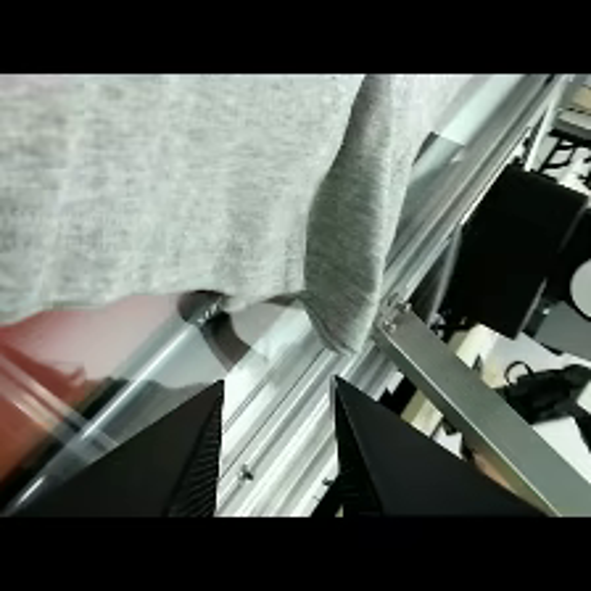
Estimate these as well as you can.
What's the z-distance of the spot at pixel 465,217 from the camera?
roughly 19.1in

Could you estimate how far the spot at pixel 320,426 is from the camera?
roughly 17.2in

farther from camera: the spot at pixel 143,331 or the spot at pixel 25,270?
the spot at pixel 143,331

